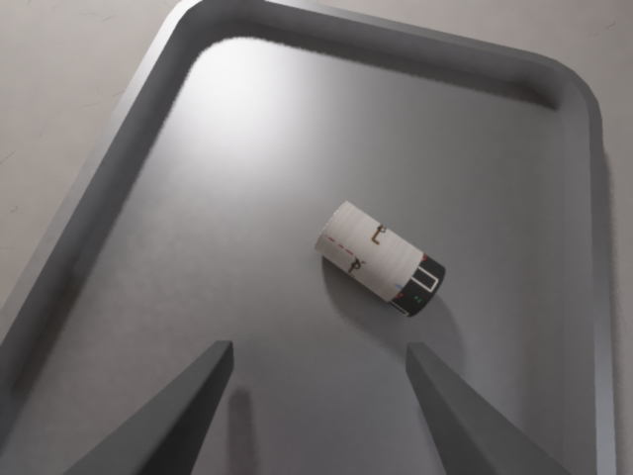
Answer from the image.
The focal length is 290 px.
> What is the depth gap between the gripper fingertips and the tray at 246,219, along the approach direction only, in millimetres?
roughly 37mm
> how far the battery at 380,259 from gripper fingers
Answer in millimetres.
roughly 45mm
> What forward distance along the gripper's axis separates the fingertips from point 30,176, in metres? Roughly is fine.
roughly 0.05m
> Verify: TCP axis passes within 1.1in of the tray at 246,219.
no
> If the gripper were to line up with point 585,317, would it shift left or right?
right
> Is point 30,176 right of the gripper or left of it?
left
